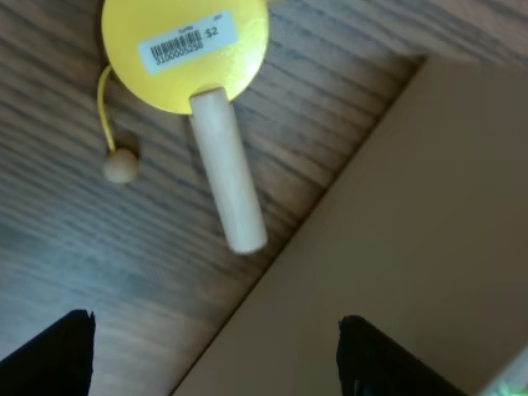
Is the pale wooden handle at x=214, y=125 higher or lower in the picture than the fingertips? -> higher
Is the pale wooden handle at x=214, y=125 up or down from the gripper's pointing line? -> up
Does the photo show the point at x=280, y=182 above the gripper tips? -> yes
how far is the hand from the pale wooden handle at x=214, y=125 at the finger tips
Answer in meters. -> 0.064 m
